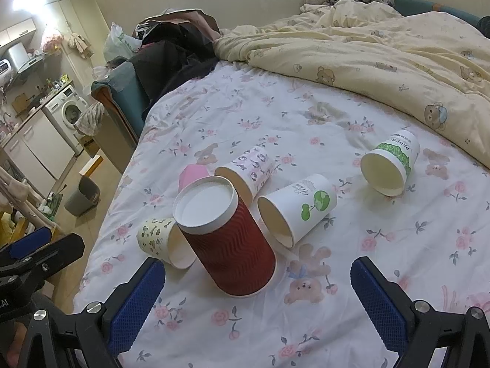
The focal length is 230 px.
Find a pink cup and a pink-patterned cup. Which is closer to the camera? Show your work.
Pink cup: pixel (192, 172), depth ≈ 34.7 cm
Pink-patterned cup: pixel (246, 171), depth ≈ 31.0 cm
Compare the depths: 31.0 < 34.7
Closer to the camera: pink-patterned cup
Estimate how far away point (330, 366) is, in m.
0.165
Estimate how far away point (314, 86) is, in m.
0.527
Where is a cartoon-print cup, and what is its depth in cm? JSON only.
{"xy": [163, 243], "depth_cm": 25.7}
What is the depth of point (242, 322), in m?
0.228
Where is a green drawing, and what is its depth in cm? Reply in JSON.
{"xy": [305, 214], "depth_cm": 24.9}
